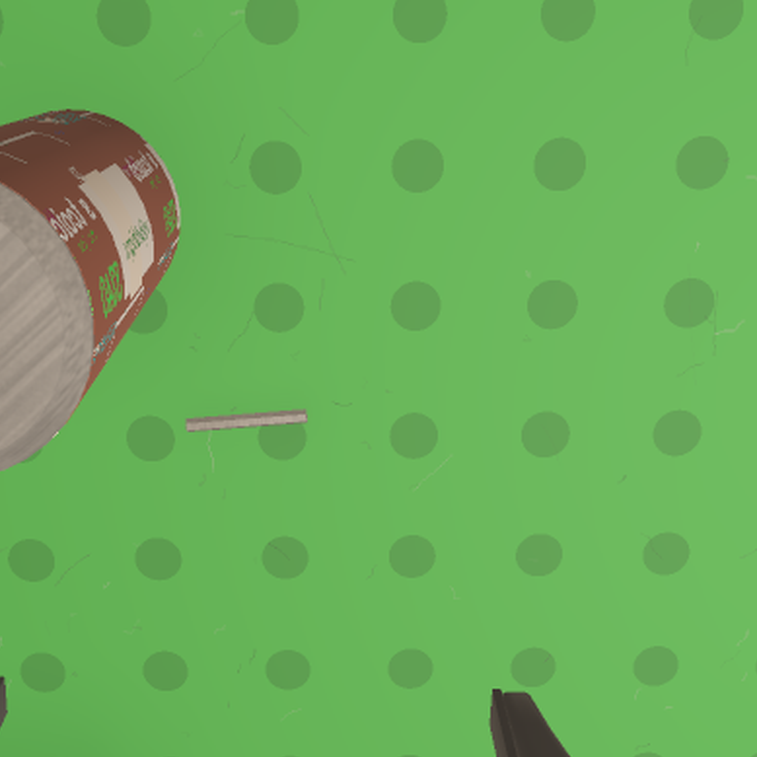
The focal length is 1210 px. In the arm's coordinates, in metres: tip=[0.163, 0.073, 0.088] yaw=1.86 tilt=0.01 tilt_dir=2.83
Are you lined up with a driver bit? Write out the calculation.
Driver bit: pixel (246, 421)
Where the gripper would land: (285, 375)
Offset right in the picture ~ -0.011 m
Offset up in the picture ~ -0.012 m
Picture right, in the arm's axes = (cos(yaw), sin(yaw)) = (cos(1.86), sin(1.86)) = (-0.285, 0.958)
Picture up, in the arm's axes = (-sin(yaw), cos(yaw)) = (-0.958, -0.285)
Move = offset right * picture right + offset up * picture up = -0.011 * (-0.285, 0.958) + (-0.012) * (-0.958, -0.285) = (0.015, -0.007) m
Target = tip + move = (0.163, 0.073) + (0.015, -0.007) = (0.178, 0.066) m
Distance to move = sqrt(0.015**2 + (-0.007)**2) = 0.017 m
Lined up (within 0.02 m)? 0.017 < 0.02, so yes
